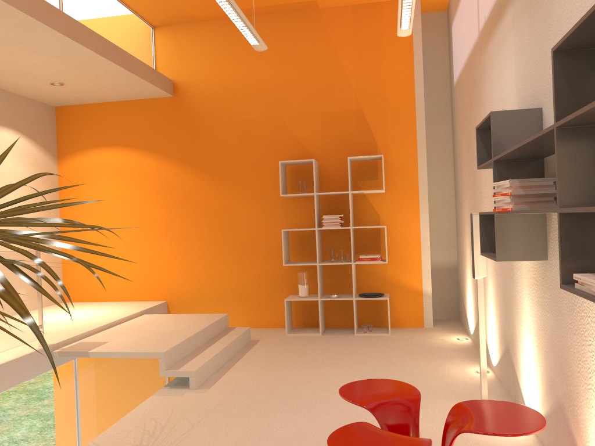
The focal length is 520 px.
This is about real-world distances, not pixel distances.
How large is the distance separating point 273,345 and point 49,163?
3.80 m

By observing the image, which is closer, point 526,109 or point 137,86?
point 526,109

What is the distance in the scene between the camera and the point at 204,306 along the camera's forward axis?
6.49m

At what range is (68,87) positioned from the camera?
5952 mm

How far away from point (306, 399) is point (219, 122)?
3826 mm

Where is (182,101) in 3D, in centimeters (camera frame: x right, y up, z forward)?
(-145, 154, 651)

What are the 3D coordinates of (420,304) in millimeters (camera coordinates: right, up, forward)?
(1444, -948, 6027)

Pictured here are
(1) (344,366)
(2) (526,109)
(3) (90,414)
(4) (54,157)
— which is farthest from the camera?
(4) (54,157)

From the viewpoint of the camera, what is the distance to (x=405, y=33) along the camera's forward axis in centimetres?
425

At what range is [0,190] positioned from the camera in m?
2.17

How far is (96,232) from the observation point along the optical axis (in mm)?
6741

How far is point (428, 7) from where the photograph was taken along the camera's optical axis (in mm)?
6306

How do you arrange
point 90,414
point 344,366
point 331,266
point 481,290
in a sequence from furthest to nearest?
1. point 331,266
2. point 90,414
3. point 344,366
4. point 481,290

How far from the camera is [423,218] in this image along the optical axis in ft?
19.7

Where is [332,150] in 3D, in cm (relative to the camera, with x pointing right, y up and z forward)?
(42, 87, 618)

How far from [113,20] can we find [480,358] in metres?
4.98

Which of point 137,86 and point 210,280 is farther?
point 210,280

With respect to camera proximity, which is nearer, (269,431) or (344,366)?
(269,431)

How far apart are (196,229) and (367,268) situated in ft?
7.17

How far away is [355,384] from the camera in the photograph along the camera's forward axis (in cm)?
267

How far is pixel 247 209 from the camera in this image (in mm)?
6378

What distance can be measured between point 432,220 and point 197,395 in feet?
12.4

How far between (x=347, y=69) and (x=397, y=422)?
4.66 meters
